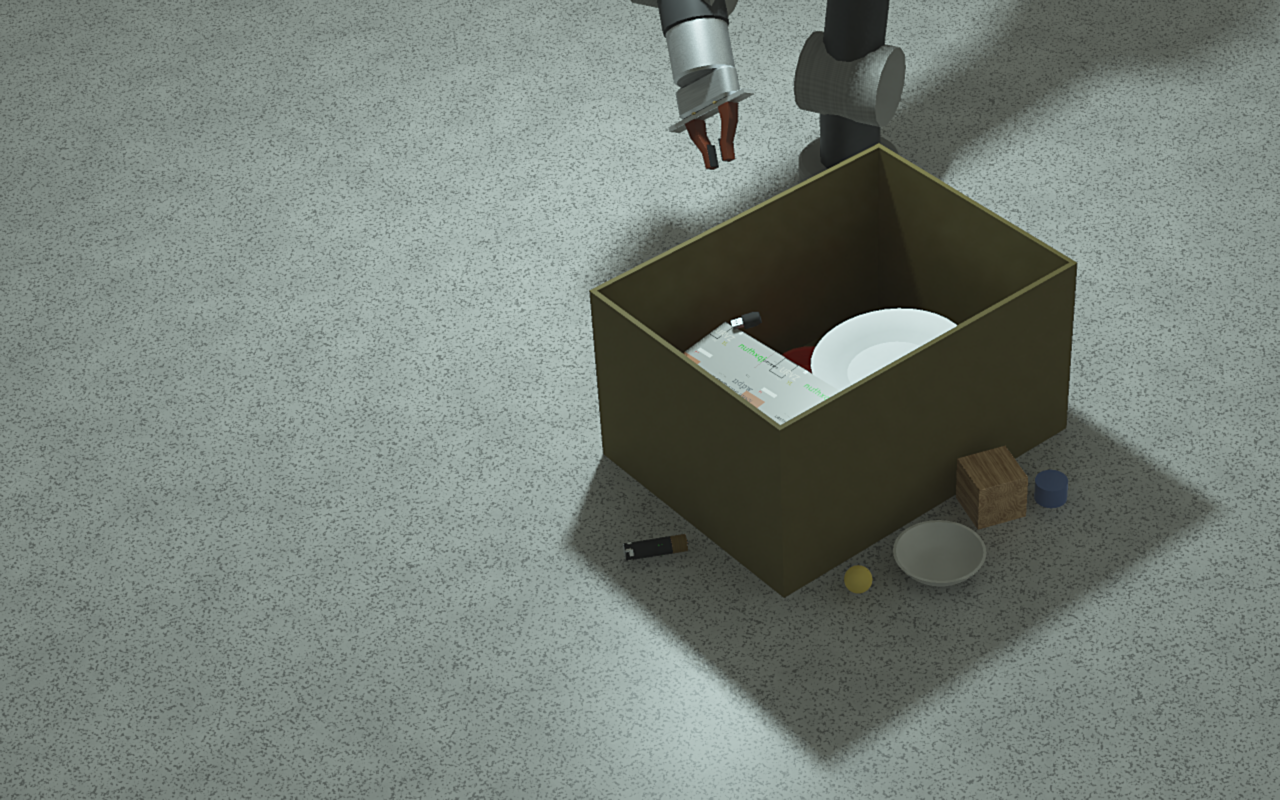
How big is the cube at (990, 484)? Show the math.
True size ≈ 7.4 cm
Endpoints: (982, 452), (1001, 522)
Size in pixels = sqrt((1001 - 982)^2 + (522 - 452)^2) = 73 px
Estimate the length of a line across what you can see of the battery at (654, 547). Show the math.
True size ≈ 6.6 cm
Endpoints: (624, 552), (687, 542)
Size in pixels = sqrt((687 - 624)^2 + (552 - 542)^2) = 64 px
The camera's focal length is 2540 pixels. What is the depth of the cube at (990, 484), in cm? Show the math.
Distance = focal length * true size / size in pixels = 2540 * 7.4 / 73 = 257.5 cm
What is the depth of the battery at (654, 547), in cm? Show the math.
Distance = focal length * true size / size in pixels = 2540 * 6.6 / 64 = 261.9 cm
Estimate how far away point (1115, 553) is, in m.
2.575
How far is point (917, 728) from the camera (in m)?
2.403
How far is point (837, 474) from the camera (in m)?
2.506
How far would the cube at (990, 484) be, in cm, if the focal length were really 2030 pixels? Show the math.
Distance = focal length * true size / size in pixels = 2030 * 7.4 / 73 = 205.8 cm
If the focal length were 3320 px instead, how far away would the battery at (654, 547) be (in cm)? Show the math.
Distance = focal length * true size / size in pixels = 3320 * 6.6 / 64 = 342.4 cm
